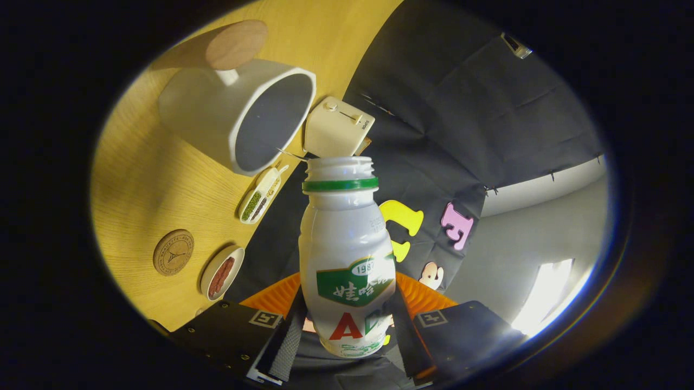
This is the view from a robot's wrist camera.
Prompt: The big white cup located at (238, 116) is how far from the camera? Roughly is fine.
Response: I'd estimate 3 in.

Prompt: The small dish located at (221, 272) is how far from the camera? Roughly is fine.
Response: I'd estimate 13 in.

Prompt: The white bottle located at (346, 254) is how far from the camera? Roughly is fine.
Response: I'd estimate 3 in.

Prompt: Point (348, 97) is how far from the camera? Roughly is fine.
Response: I'd estimate 39 in.

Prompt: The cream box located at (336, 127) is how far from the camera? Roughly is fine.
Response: I'd estimate 22 in.

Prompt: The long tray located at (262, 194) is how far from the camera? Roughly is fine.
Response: I'd estimate 19 in.

